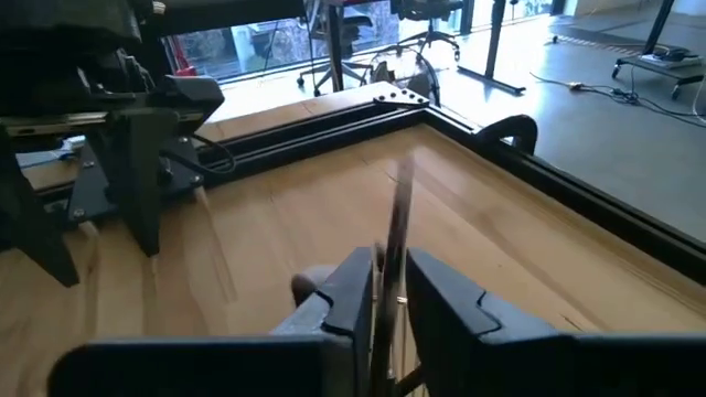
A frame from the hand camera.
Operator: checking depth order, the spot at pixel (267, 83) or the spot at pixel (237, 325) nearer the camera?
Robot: spot at pixel (237, 325)
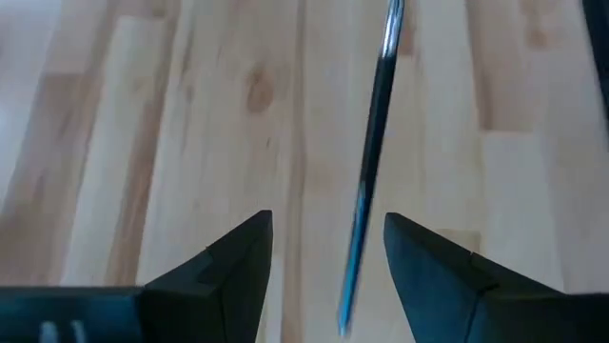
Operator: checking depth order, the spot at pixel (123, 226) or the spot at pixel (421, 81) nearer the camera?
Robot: spot at pixel (123, 226)
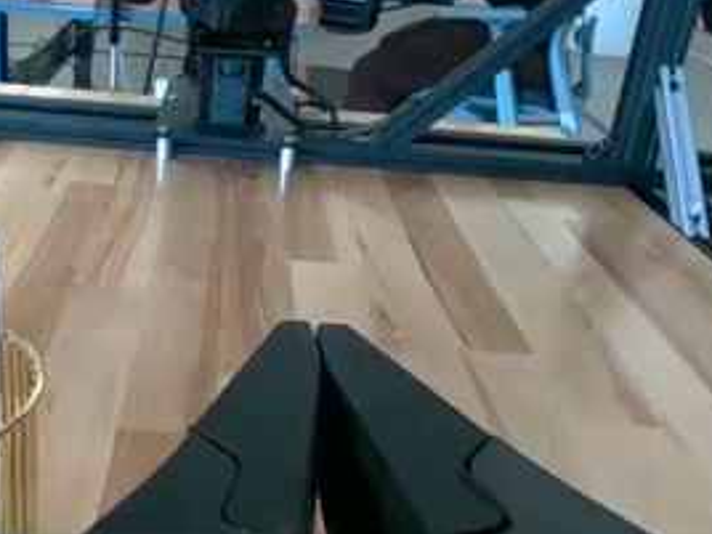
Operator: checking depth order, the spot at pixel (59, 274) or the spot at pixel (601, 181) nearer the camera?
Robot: spot at pixel (59, 274)
